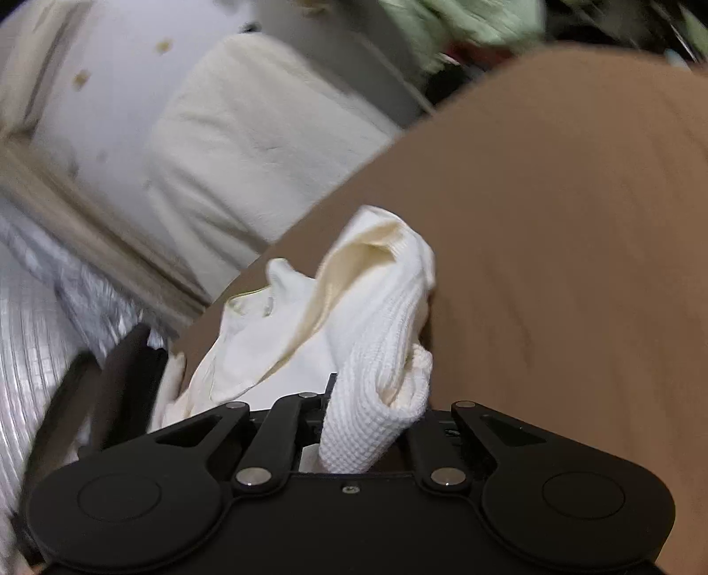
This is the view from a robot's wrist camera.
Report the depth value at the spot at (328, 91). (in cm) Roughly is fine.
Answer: 76 cm.
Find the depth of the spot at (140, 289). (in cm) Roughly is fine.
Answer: Around 127 cm.
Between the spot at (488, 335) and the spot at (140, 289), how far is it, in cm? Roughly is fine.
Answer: Approximately 149 cm.
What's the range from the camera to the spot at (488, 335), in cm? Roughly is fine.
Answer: Somewhere near 20 cm.
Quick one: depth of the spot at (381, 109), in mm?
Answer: Somewhere near 893 mm.
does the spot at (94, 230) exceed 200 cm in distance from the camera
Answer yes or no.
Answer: No.
